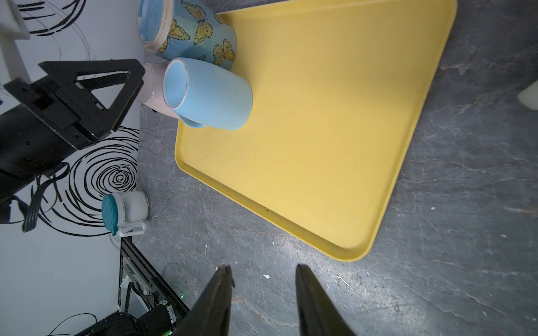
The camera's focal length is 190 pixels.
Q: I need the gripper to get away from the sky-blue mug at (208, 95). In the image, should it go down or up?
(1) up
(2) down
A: 2
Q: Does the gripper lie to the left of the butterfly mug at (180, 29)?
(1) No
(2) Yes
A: 1
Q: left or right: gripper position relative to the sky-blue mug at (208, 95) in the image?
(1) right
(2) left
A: 1
